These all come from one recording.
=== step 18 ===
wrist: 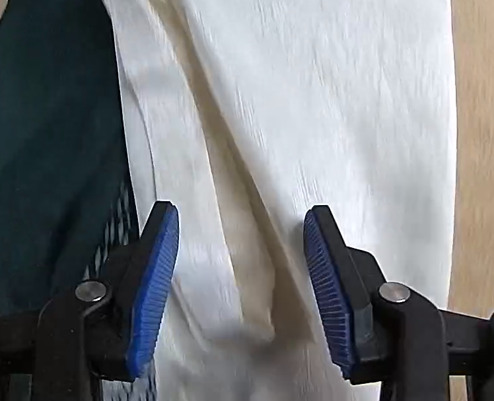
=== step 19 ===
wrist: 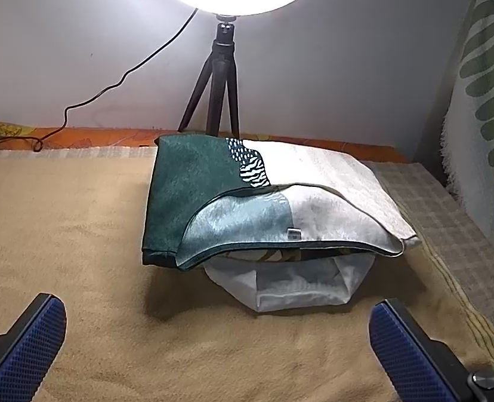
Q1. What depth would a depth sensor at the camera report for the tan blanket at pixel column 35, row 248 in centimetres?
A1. 33.7

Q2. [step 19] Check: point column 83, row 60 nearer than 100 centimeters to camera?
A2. yes

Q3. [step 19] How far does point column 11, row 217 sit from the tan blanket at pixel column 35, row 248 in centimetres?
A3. 6.6

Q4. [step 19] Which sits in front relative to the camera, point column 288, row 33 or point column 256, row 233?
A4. point column 256, row 233

